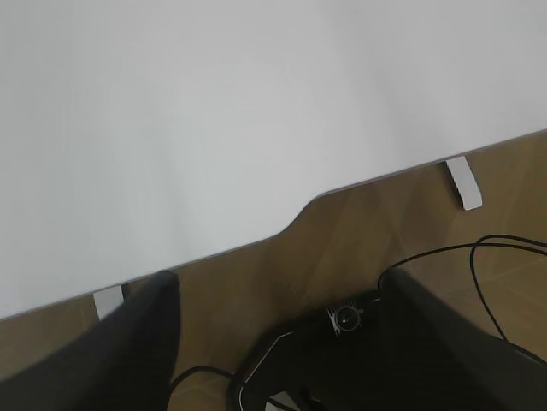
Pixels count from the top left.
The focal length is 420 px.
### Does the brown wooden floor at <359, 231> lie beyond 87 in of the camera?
nope

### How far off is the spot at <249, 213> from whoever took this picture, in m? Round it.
0.37 m

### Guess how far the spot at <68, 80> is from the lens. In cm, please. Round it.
38 cm

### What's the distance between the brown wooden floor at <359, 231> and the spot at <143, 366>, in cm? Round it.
112 cm

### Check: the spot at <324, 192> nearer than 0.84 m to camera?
yep

